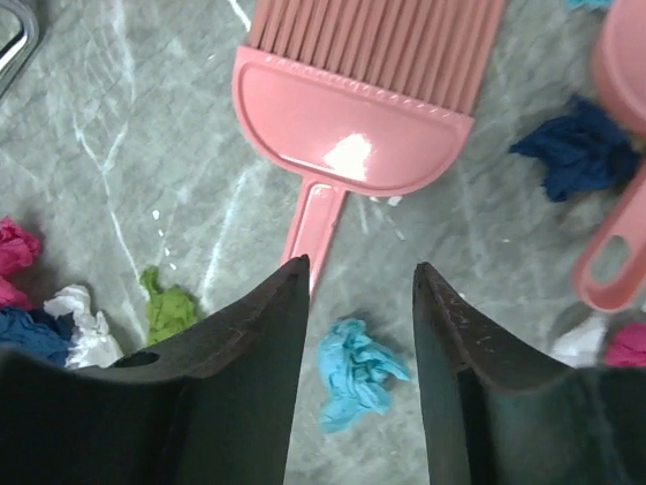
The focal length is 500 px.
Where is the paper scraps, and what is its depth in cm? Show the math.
Pixel: (354, 370)
Edge pixels: (318, 350), (378, 413)
Apparent size = sqrt((378 - 318)^2 + (413 - 350)^2) = 87 px
Physical size ≈ 4.3 cm
Depth = focal length * physical size / apparent size = 500 * 4.3 / 87 = 24.7 cm
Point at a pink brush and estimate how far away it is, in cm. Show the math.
Pixel: (354, 128)
Edge pixels: (233, 81), (459, 152)
Apparent size = sqrt((459 - 233)^2 + (152 - 81)^2) = 237 px
Physical size ≈ 11.8 cm
Depth = focal length * physical size / apparent size = 500 * 11.8 / 237 = 24.9 cm
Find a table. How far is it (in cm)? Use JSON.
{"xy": [126, 163], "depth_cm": 26.3}
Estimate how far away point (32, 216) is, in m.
0.27
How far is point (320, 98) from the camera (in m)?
0.25
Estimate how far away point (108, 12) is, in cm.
25.4
